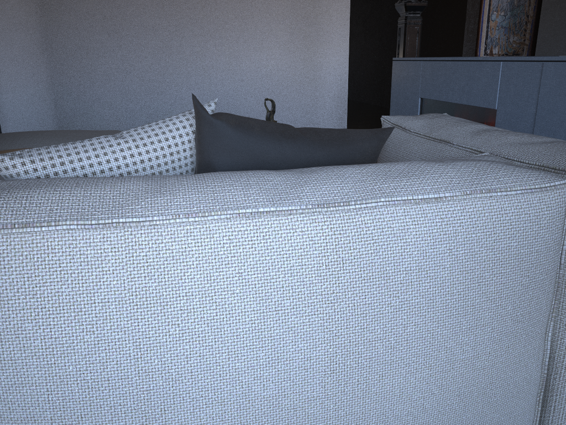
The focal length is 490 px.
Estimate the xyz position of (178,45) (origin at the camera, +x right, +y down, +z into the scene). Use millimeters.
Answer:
(-1158, -1894, 5448)

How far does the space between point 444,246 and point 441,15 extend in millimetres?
6670

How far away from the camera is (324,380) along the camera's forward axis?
786 millimetres

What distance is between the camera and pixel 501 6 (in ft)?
19.8

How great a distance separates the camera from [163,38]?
5.39 m

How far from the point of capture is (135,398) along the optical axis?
729 millimetres

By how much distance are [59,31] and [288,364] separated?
5.44m

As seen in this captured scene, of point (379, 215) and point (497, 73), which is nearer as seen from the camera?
point (379, 215)

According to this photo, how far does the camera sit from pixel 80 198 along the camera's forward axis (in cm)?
74

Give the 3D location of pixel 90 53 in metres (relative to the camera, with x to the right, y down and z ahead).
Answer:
(-2.08, -1.74, 5.29)

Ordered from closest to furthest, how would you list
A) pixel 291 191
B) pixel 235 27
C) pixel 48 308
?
pixel 48 308
pixel 291 191
pixel 235 27

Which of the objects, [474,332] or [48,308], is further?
[474,332]

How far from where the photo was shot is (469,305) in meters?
0.83

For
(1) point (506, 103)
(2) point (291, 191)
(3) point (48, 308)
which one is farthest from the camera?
(1) point (506, 103)

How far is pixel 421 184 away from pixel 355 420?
1.34 ft

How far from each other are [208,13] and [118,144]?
4.93m

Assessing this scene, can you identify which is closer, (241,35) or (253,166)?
(253,166)

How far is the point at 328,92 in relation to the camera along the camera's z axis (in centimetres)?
596

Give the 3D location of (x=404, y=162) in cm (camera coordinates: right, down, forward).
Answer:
(23, -10, 92)

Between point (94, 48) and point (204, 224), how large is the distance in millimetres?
5260

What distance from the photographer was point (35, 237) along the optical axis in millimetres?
679

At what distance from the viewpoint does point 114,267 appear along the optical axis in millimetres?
701

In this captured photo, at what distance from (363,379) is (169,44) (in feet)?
17.4
